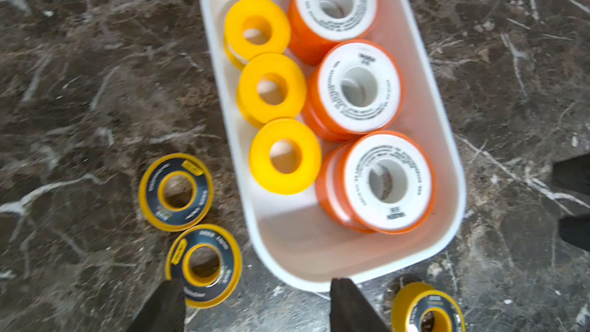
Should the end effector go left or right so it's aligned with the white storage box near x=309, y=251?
right

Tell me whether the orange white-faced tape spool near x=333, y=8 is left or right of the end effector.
right

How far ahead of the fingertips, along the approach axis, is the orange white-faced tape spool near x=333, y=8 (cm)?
about 21.3 centimeters

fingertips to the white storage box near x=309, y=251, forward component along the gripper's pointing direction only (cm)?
about 10.9 centimeters

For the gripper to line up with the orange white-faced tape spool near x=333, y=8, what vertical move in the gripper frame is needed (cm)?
5.7 centimeters up

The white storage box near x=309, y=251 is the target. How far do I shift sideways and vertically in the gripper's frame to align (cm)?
4.4 centimeters right, 10.6 centimeters down

